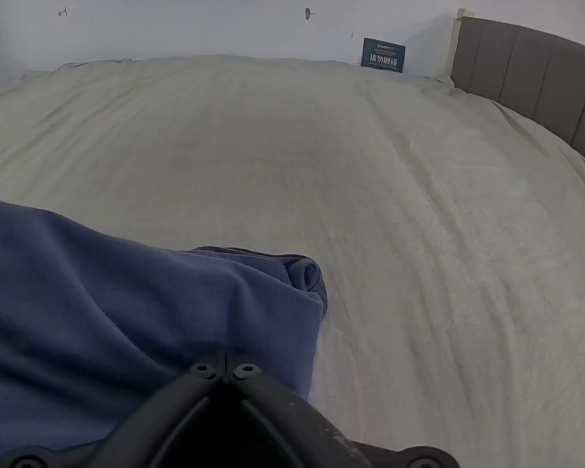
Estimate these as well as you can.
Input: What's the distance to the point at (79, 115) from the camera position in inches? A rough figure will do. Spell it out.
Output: Twelve inches
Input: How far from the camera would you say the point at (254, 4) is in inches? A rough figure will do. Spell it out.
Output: Thirty-two inches
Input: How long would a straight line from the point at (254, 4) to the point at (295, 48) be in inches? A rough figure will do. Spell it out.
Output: Nine inches
